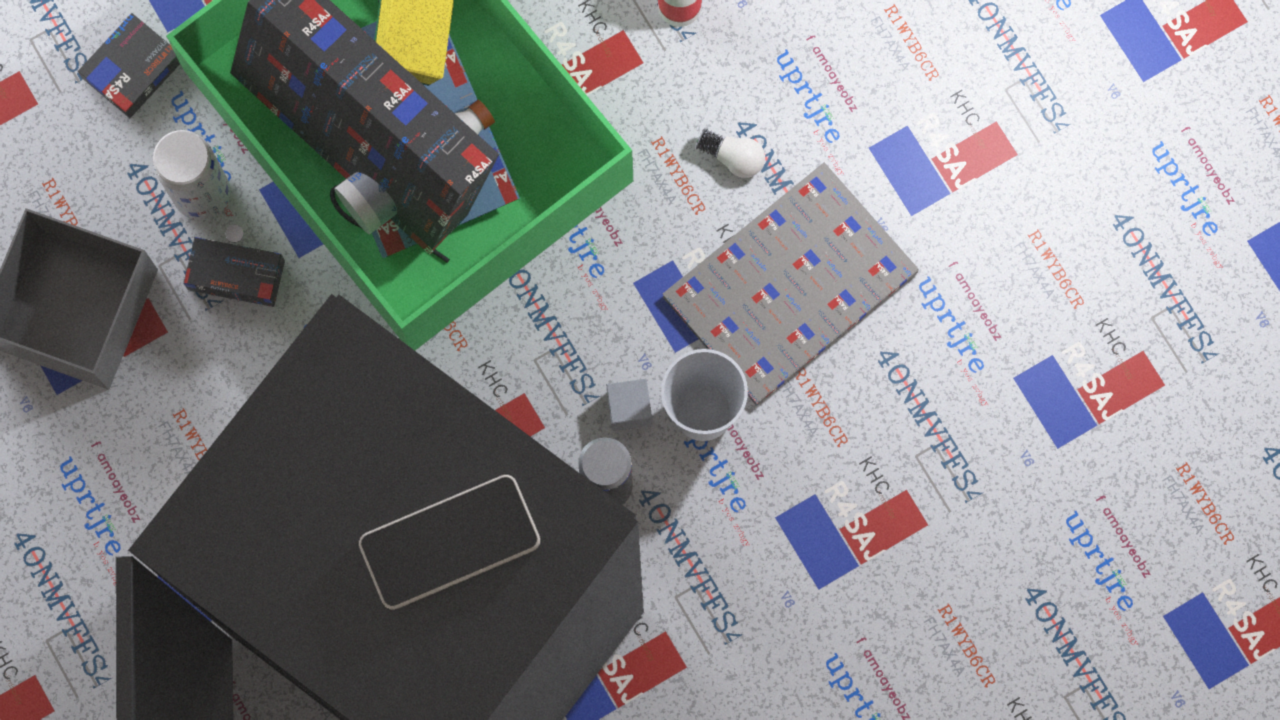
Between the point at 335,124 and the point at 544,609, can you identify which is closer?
the point at 544,609

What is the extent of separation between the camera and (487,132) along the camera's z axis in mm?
3159

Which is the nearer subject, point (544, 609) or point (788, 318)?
point (544, 609)

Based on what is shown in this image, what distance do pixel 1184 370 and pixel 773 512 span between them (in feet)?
1.50

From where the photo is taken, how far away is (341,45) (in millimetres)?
2976

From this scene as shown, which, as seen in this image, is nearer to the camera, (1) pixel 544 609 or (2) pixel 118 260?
(1) pixel 544 609

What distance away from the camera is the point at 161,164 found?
3065 millimetres

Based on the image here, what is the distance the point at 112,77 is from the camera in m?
3.20

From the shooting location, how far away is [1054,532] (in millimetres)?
3119

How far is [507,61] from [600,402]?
1.269ft

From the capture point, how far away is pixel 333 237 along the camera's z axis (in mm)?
3068

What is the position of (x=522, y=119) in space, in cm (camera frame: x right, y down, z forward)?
(-12.6, -25.8, 321.4)

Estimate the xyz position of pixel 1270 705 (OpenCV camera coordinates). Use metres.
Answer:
(0.647, 0.354, 3.079)

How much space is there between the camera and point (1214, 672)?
308.7 centimetres

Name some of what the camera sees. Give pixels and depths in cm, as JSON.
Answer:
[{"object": "jar", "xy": [191, 175], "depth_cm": 306.2}, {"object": "bin", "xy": [71, 297], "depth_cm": 317.8}]

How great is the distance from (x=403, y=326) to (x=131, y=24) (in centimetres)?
47.6

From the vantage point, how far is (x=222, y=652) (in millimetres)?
3025

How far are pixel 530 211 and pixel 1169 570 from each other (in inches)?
30.25
